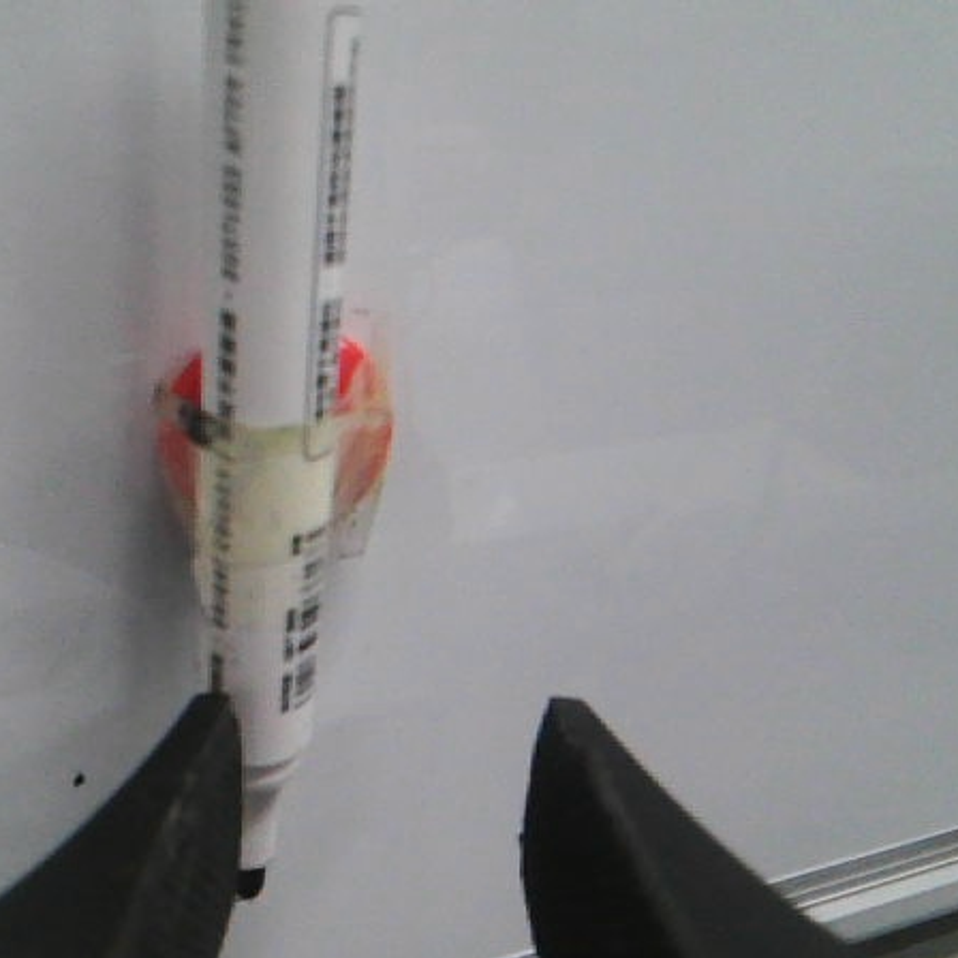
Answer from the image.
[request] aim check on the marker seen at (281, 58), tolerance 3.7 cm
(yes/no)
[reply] no
